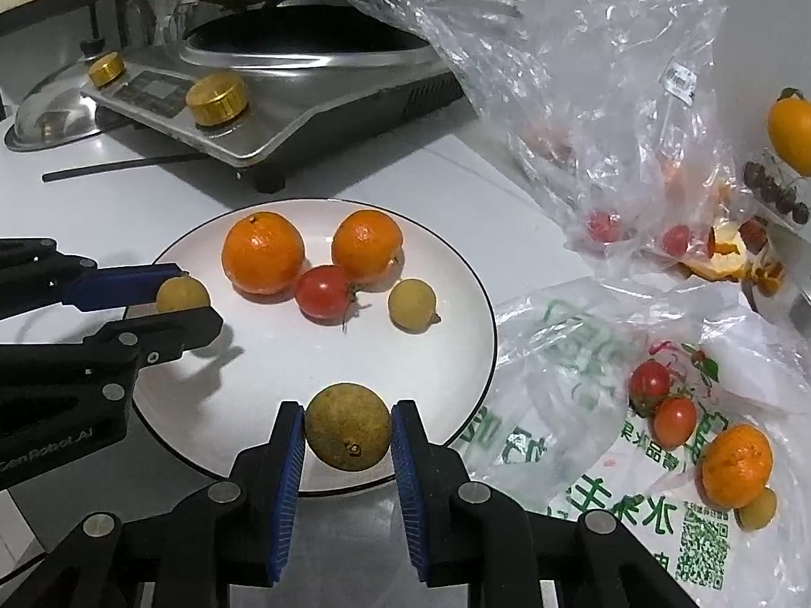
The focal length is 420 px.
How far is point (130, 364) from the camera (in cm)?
12.5
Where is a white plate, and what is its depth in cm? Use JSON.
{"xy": [285, 362], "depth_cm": 19.9}
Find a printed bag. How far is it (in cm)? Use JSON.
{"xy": [660, 471], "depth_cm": 16.2}
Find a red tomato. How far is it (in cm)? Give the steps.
Location: (323, 293)
Edges: (316, 267), (331, 324)
Size in the image = √((331 - 316)² + (324 - 267)²) = 59 px
Physical size ≈ 2.9 cm
Distance = focal length × physical size / size in the image = 420 × 2.9 / 59 = 20.6 cm
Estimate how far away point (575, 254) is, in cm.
28.2
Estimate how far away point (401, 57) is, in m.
0.318
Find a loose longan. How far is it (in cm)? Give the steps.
Location: (411, 304)
Edges: (408, 278), (416, 333)
Size in the image = √((416 - 408)² + (333 - 278)²) = 56 px
Physical size ≈ 2.8 cm
Distance = focal length × physical size / size in the image = 420 × 2.8 / 56 = 21.0 cm
